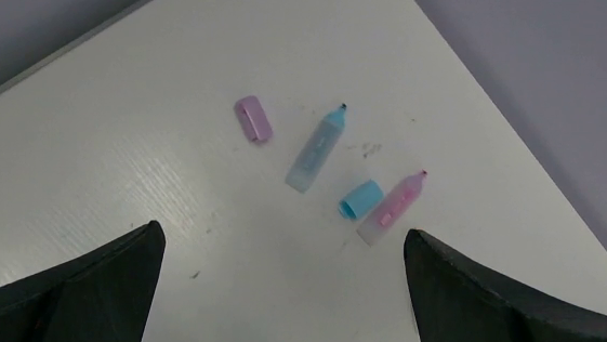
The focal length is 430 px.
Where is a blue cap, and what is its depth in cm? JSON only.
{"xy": [360, 200], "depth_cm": 42.1}
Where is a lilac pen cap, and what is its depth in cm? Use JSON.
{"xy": [250, 113], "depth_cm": 39.6}
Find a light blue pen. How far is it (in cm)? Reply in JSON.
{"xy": [307, 165], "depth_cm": 42.3}
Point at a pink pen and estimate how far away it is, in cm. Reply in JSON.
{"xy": [396, 202], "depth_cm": 43.7}
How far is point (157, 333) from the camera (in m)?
0.360
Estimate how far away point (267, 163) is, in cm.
41.1
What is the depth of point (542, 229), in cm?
50.9
